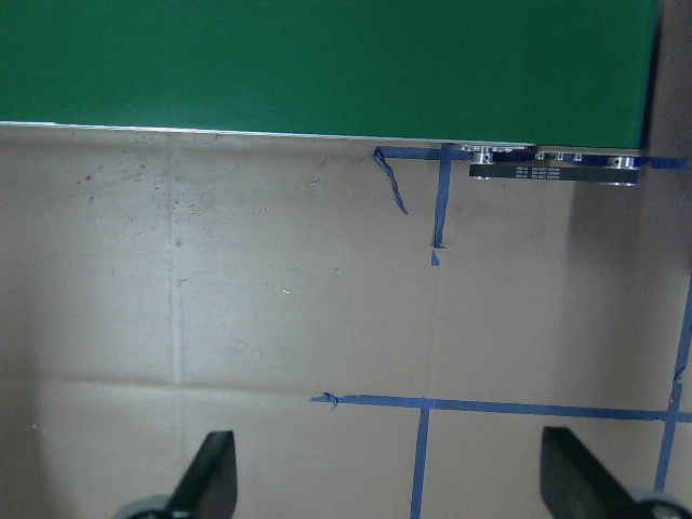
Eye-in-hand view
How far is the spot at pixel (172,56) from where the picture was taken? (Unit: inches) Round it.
15

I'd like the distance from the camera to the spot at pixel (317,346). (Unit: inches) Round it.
19

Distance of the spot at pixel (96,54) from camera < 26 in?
Yes

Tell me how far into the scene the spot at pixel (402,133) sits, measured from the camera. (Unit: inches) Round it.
15

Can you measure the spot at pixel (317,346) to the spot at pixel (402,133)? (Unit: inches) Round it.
9

